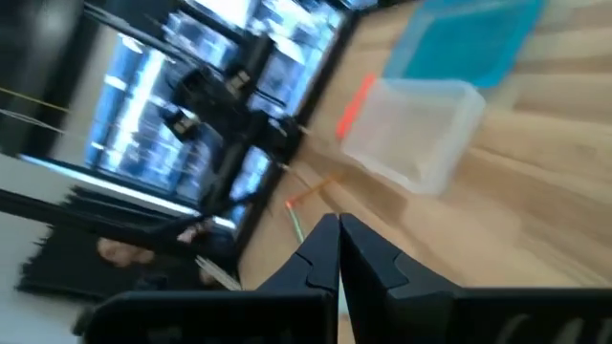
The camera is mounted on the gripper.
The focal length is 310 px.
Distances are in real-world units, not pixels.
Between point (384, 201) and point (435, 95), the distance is 15.7 centimeters.
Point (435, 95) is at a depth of 40.8 centimeters.
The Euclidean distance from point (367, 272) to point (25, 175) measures 375.3 centimeters.
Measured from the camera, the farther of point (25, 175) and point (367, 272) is point (25, 175).
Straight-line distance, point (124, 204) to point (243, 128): 291.1 centimeters.
